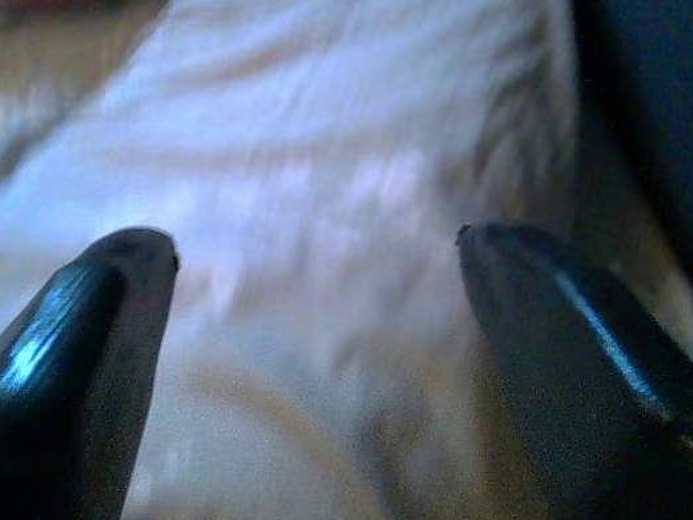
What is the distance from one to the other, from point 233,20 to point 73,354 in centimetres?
41.2

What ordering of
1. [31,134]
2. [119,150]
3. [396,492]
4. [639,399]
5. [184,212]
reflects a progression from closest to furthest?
1. [639,399]
2. [396,492]
3. [184,212]
4. [119,150]
5. [31,134]

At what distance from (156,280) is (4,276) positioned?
0.23 metres

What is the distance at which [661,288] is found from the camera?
1.216 ft

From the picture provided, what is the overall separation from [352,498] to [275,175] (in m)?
0.17

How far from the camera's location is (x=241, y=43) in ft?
1.28

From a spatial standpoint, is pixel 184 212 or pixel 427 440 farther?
pixel 184 212

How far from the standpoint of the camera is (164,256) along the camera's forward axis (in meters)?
0.10

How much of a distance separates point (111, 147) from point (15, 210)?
0.228 feet

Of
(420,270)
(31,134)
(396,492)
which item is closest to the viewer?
(396,492)

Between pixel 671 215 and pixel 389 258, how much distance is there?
0.26 meters

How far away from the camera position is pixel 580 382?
71mm

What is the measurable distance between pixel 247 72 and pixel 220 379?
23.6cm

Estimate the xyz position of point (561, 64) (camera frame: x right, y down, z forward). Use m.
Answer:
(0.138, -0.126, 0.345)

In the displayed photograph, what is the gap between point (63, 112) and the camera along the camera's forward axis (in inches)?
21.57

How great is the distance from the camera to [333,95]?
1.055 feet

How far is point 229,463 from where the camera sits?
18.7 centimetres

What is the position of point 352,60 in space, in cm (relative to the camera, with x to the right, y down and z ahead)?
(0.3, -13.0, 34.2)

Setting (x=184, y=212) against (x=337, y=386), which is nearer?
(x=337, y=386)

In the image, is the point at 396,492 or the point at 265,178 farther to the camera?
the point at 265,178

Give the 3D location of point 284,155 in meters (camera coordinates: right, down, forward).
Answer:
(-0.035, -0.058, 0.293)

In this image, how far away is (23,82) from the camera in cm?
59.0

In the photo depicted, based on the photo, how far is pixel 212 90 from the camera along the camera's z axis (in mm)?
359
